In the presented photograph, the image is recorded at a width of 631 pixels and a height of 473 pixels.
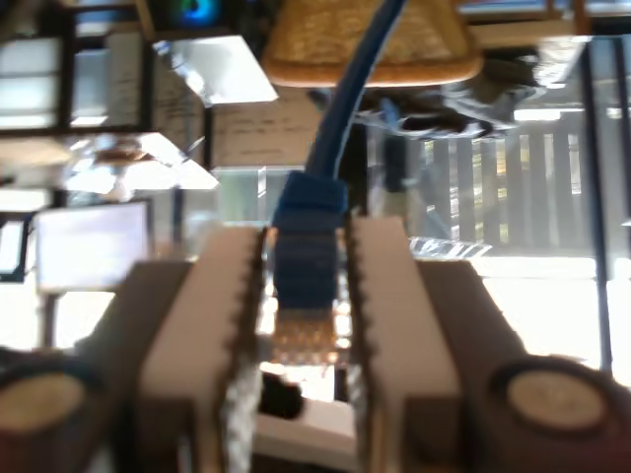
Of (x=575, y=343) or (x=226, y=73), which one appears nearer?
(x=226, y=73)

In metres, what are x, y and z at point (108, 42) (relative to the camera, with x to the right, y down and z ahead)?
(-0.897, -0.867, 2.659)

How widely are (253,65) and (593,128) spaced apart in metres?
1.76

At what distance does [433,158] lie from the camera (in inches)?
123.27

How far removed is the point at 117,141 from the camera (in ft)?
5.69

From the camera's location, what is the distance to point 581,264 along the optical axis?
9.393ft

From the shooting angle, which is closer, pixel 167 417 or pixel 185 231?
pixel 167 417

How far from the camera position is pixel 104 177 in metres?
2.13

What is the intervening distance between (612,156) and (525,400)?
3.07 metres

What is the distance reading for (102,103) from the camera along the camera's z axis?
2714 mm

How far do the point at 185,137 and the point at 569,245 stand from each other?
6.133 ft

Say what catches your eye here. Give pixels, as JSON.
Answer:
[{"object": "cable", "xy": [340, 118]}]

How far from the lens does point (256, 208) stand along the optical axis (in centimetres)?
272.6

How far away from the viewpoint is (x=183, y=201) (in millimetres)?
2687

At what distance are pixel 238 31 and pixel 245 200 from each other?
116.8cm

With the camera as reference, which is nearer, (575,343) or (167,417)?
(167,417)

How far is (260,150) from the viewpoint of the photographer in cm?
249.6

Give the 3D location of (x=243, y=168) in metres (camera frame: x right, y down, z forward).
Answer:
(-0.296, -0.301, 2.529)
